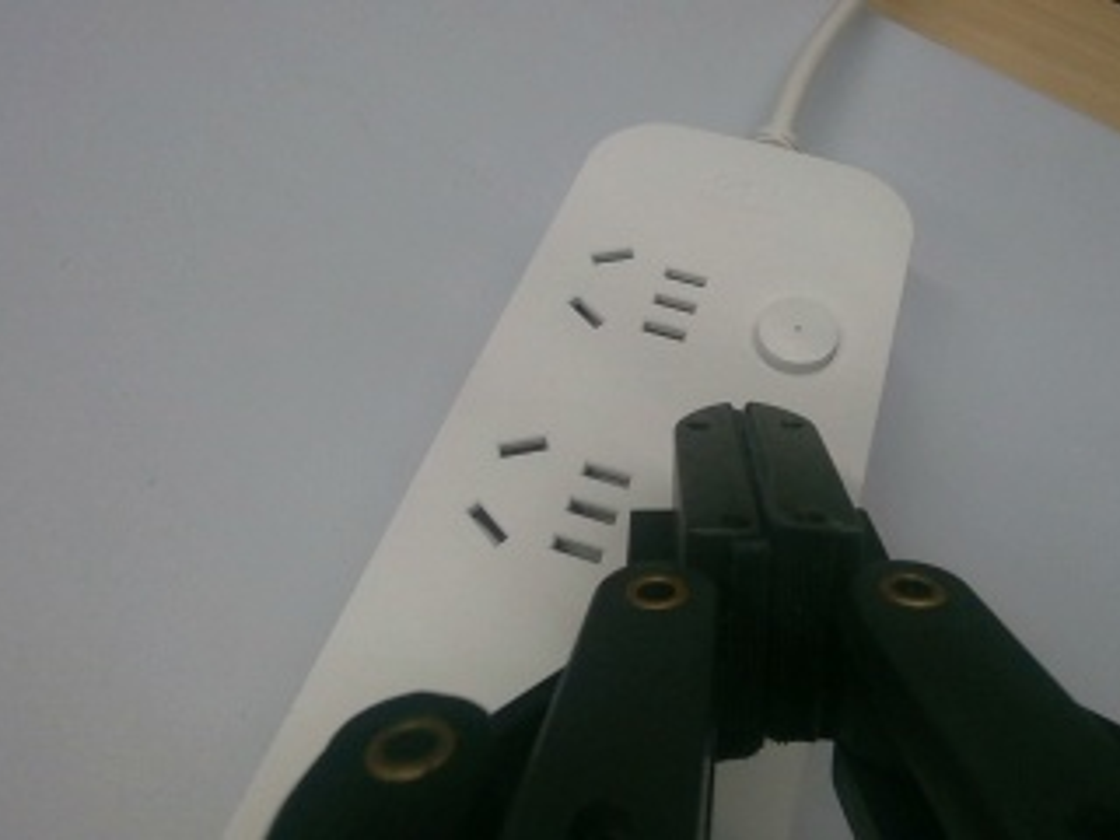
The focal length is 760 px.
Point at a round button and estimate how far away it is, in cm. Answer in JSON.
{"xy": [799, 334], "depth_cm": 13.1}
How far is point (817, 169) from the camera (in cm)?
15.3
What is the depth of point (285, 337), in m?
0.167
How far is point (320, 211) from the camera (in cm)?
18.6
